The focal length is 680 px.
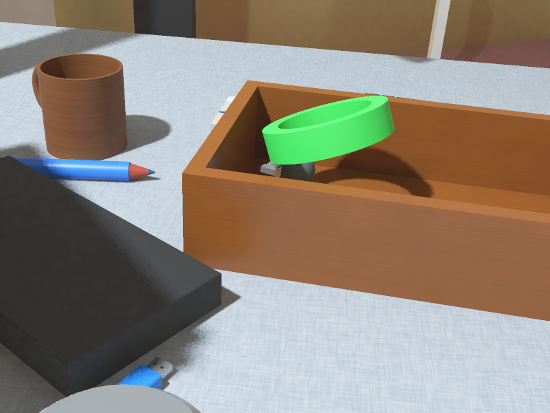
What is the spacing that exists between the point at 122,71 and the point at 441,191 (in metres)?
0.314

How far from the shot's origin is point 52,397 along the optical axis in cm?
38.0

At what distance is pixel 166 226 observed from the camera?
544mm

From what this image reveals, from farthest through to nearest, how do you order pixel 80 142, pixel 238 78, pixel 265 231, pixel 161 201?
pixel 238 78 > pixel 80 142 > pixel 161 201 > pixel 265 231

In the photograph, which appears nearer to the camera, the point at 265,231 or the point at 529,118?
the point at 265,231

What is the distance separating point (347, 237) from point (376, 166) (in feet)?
0.625

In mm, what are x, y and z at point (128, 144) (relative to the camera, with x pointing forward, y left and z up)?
(673, 145, 61)

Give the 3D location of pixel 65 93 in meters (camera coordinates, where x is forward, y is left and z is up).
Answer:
(0.601, 0.186, 0.100)

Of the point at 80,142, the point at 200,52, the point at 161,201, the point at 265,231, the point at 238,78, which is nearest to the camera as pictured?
the point at 265,231

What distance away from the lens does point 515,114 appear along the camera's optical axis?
1.946 feet

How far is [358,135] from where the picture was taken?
491 mm

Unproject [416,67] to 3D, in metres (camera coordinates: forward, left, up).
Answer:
(0.941, -0.196, 0.192)

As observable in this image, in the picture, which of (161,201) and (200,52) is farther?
(200,52)

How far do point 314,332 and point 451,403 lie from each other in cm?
9.6

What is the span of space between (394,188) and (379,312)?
0.591 feet

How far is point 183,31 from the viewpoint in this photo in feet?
8.968

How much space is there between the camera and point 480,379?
41.0 cm

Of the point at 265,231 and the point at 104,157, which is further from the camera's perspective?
the point at 104,157

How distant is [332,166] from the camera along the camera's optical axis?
646 millimetres

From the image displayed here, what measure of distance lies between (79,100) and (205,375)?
312 mm

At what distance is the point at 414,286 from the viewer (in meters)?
0.470

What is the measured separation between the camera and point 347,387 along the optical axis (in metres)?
0.398

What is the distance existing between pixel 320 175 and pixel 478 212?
21.5 centimetres
